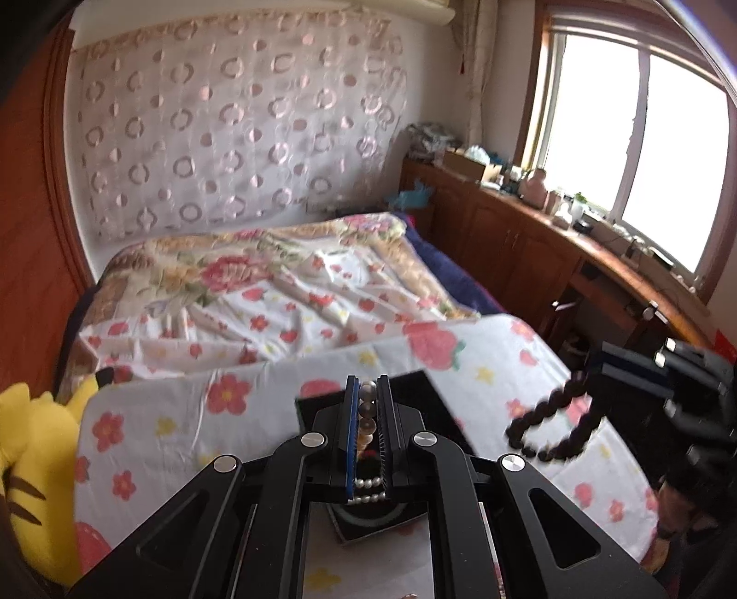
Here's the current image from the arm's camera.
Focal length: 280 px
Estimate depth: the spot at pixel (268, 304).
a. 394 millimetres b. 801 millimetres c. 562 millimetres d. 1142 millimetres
b. 801 millimetres

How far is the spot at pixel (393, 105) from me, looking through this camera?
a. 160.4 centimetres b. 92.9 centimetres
a. 160.4 centimetres

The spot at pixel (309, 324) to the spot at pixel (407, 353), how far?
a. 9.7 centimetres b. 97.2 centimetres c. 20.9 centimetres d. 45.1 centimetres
d. 45.1 centimetres

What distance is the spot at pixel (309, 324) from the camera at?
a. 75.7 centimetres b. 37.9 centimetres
a. 75.7 centimetres

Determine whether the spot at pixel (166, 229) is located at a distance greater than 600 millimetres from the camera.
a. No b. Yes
b. Yes

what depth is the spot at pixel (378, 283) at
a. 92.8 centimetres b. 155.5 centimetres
a. 92.8 centimetres

